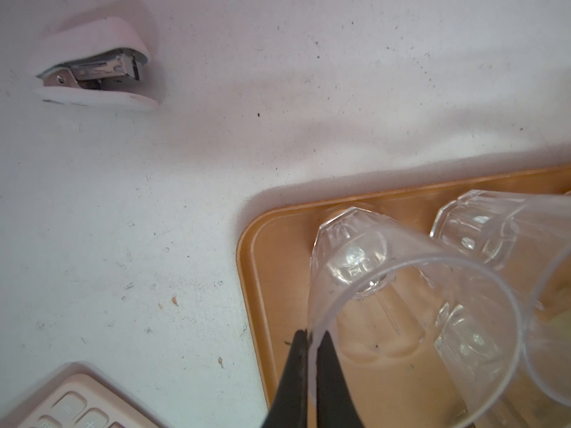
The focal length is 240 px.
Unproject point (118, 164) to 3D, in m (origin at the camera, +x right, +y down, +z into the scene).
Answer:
(-0.110, -0.031, 0.173)

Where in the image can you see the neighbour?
[477,230]

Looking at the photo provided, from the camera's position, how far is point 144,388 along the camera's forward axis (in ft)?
0.730

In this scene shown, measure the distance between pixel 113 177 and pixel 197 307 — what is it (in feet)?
0.347

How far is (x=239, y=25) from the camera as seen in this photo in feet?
0.479

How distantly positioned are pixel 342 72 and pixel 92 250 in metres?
0.211

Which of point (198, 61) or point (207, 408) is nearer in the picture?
point (198, 61)

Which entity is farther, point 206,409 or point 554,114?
point 206,409

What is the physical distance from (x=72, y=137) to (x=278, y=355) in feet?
0.680

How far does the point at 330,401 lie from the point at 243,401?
20.1 cm

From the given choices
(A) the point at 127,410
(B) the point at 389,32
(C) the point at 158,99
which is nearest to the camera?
(B) the point at 389,32

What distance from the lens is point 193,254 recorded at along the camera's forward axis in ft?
0.611

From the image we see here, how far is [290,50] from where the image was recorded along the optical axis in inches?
5.78

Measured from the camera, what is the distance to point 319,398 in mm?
63

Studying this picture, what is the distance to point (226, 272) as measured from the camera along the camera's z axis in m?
0.189

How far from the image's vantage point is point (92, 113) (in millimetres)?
166

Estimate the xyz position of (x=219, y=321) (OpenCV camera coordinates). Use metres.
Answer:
(-0.051, 0.080, 0.201)

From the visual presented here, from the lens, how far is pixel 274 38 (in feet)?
0.479
